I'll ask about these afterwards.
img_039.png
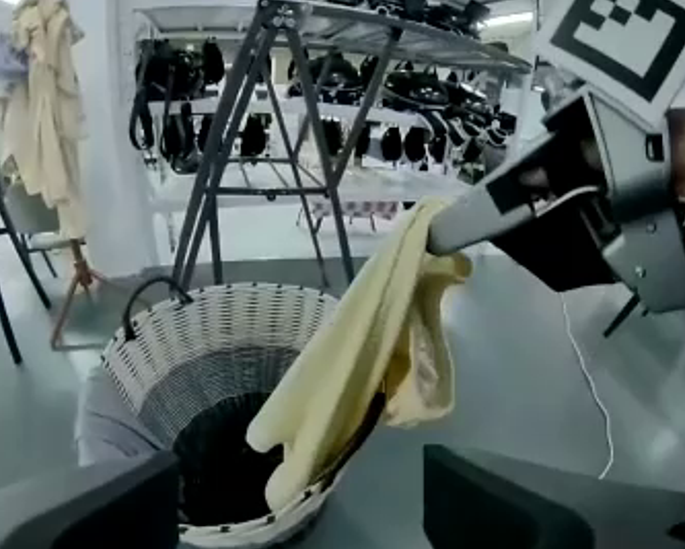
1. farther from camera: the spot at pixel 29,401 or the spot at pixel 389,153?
spot at pixel 389,153
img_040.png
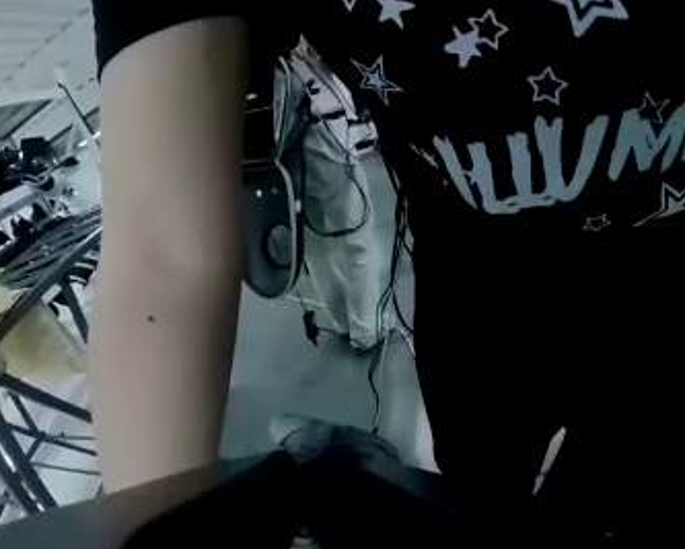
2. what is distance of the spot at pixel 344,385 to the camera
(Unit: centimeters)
121.4
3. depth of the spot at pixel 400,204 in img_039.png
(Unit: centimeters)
241.3
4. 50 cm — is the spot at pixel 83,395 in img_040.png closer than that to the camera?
No.
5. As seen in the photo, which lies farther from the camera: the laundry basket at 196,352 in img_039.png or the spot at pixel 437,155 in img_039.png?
spot at pixel 437,155 in img_039.png
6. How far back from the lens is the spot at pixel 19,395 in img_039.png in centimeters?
58.5
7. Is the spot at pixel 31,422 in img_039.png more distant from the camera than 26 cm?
Yes.
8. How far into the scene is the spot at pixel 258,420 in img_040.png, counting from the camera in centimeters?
113.6
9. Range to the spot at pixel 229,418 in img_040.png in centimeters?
116.8
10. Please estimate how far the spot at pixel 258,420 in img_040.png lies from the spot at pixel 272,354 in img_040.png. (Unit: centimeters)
37.8
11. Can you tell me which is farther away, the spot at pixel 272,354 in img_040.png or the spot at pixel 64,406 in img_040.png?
spot at pixel 272,354 in img_040.png
